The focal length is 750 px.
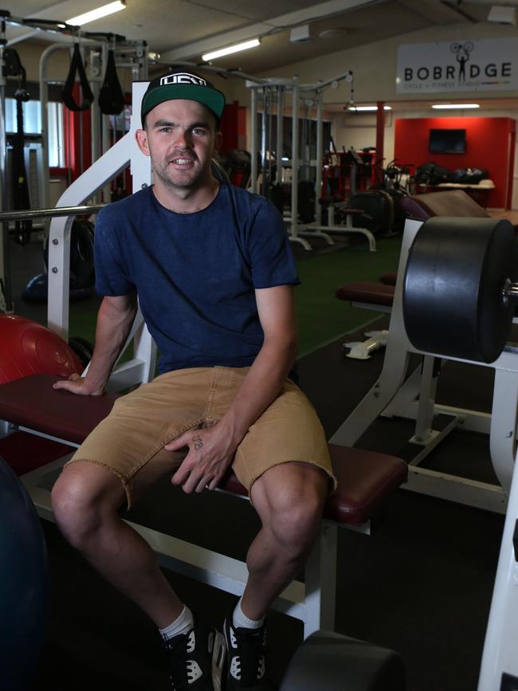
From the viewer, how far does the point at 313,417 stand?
144cm

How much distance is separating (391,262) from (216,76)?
22.2ft

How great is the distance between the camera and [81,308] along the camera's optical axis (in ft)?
15.7

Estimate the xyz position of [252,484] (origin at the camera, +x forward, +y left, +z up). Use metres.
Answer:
(1.30, 0.01, -0.24)

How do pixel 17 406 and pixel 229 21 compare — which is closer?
pixel 17 406

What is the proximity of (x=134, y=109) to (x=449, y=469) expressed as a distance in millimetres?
1480

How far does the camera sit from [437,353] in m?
0.84

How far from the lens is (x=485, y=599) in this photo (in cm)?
172

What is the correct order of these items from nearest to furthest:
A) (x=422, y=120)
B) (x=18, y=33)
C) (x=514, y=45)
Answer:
(x=18, y=33) → (x=514, y=45) → (x=422, y=120)

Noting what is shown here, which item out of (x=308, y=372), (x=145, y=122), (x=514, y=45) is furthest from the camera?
(x=514, y=45)

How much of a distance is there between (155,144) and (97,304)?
3508 millimetres

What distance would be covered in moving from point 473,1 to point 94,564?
1026 centimetres

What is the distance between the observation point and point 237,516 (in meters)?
2.10

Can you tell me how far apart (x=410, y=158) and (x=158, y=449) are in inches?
593

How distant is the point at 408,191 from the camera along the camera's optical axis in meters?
11.6

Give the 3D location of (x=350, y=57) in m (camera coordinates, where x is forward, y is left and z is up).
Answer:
(12.96, -1.58, 4.98)

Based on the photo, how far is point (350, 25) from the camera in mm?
11328

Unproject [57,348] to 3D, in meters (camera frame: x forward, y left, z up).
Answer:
(2.07, 0.56, -0.01)

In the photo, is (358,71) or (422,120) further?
(422,120)

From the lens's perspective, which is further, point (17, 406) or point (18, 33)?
point (18, 33)

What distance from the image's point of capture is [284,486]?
124 cm

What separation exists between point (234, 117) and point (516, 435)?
12119 millimetres

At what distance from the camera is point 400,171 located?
1053 centimetres
